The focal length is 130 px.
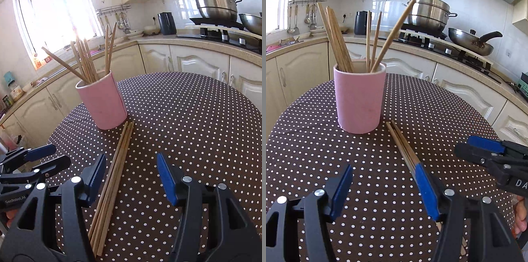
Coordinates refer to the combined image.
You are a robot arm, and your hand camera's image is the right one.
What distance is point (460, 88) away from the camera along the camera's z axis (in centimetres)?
57.9

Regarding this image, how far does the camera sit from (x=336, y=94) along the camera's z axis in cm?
19.0

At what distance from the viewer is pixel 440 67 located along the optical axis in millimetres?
564

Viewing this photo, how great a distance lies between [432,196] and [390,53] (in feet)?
2.36

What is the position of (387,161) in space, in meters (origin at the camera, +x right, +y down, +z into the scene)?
(-0.013, 0.046, 0.198)

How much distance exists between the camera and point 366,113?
0.664 feet

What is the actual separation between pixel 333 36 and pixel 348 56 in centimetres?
4.8

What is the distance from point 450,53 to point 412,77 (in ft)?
1.10

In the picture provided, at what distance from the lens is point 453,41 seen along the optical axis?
2.068 feet

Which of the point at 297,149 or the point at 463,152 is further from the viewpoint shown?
the point at 297,149

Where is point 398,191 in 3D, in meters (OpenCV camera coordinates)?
(0.004, 0.081, 0.168)

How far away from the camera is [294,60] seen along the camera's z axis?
577mm

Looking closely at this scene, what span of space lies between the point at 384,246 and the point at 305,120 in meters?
0.25

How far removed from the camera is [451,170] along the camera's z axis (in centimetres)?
20.9

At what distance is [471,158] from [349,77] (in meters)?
0.17

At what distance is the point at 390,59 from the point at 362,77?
1.937 feet

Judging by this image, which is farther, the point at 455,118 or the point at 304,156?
the point at 455,118

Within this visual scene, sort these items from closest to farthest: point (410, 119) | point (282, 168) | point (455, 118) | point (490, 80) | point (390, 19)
point (282, 168) → point (410, 119) → point (455, 118) → point (490, 80) → point (390, 19)

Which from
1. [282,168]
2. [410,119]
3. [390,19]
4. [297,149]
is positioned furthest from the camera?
[390,19]

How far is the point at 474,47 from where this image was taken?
21.18 inches

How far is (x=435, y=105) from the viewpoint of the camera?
34.5 centimetres

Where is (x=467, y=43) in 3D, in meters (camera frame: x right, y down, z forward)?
(0.398, -0.471, 0.542)

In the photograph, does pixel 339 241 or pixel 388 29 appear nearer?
pixel 339 241
